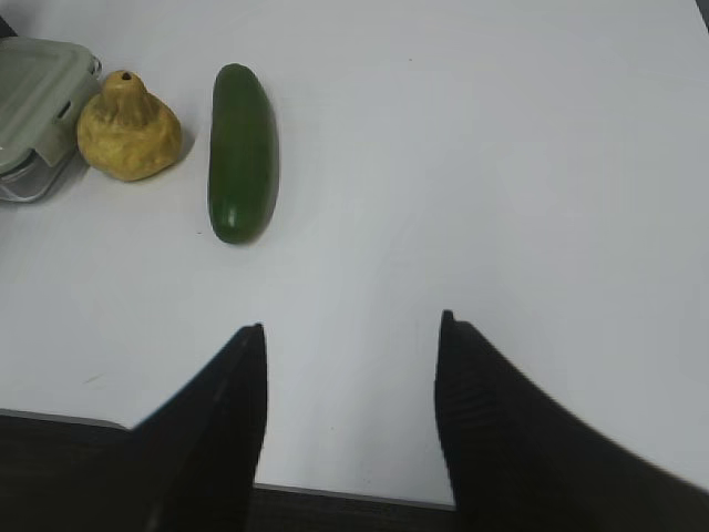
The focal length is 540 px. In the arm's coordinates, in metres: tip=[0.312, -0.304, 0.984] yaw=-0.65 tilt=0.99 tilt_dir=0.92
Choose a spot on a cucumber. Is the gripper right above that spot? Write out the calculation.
Cucumber: at (242, 193)
Going straight down, the gripper lands at: (347, 500)
Gap right in the picture ≈ -0.072 m
Gap up in the picture ≈ 0.196 m
Picture right, in the arm's axes = (cos(yaw), sin(yaw)) = (cos(-0.65), sin(-0.65)) = (0.796, -0.605)
Picture up, in the arm's axes = (-sin(yaw), cos(yaw)) = (0.605, 0.796)
Move = gap right × picture right + gap up × picture up = -0.072 × (0.796, -0.605) + 0.196 × (0.605, 0.796) = (0.061, 0.200) m
Target = tip + move = (0.312, -0.304) + (0.061, 0.200) = (0.373, -0.104) m
Length of the move = √(0.061² + 0.200²) = 0.209 m
Lined up (within 0.02 m)? 0.209 ≥ 0.02, so no
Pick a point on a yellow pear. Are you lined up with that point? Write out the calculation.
Yellow pear: at (129, 133)
Going straight down, the gripper lands at: (347, 500)
Gap right in the picture ≈ -0.156 m
Gap up in the picture ≈ 0.242 m
Picture right, in the arm's axes = (cos(yaw), sin(yaw)) = (cos(-0.65), sin(-0.65)) = (0.796, -0.605)
Picture up, in the arm's axes = (-sin(yaw), cos(yaw)) = (0.605, 0.796)
Move = gap right × picture right + gap up × picture up = -0.156 × (0.796, -0.605) + 0.242 × (0.605, 0.796) = (0.022, 0.287) m
Target = tip + move = (0.312, -0.304) + (0.022, 0.287) = (0.334, -0.017) m
Length of the move = √(0.022² + 0.287²) = 0.288 m
Lined up (within 0.02 m)? 0.288 ≥ 0.02, so no
